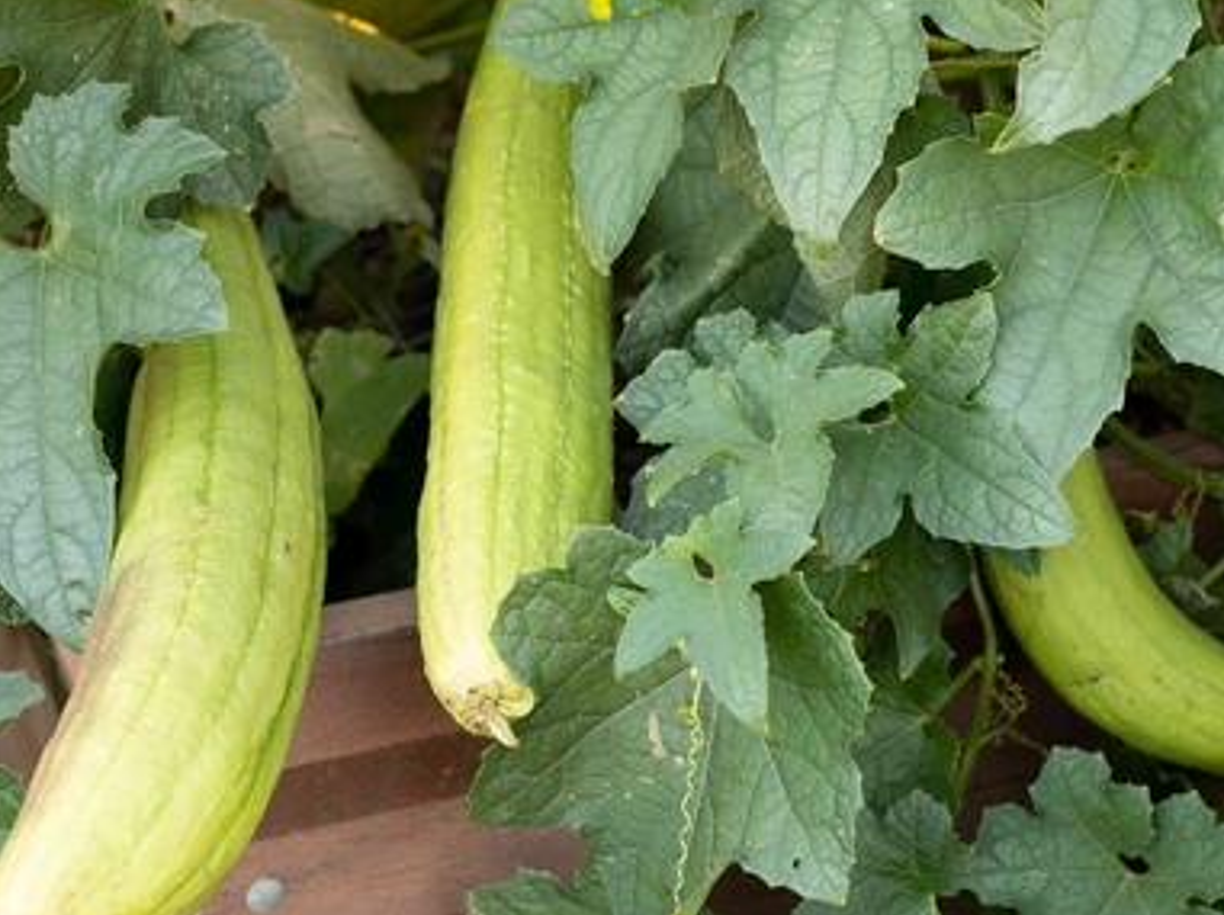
Question: Give me the depth of the wooden slat at pixel (364, 881). Use meters. Just the number.
Answer: 1.42

